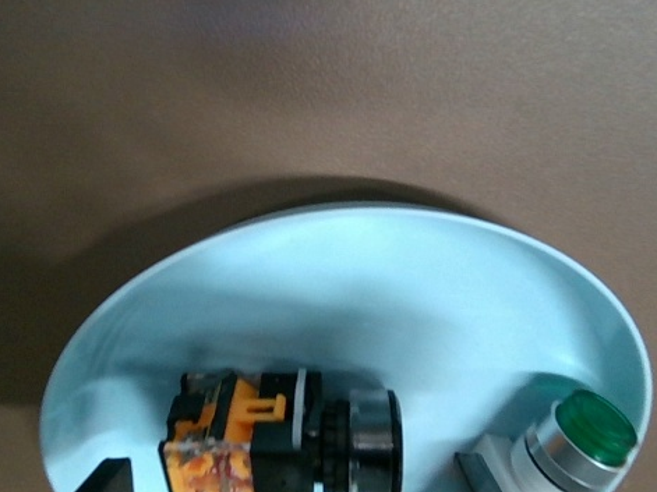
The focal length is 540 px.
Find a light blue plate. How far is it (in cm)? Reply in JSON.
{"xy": [442, 308], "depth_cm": 15.8}
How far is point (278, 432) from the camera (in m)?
0.149
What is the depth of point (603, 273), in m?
0.158
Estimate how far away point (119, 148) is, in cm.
12.6
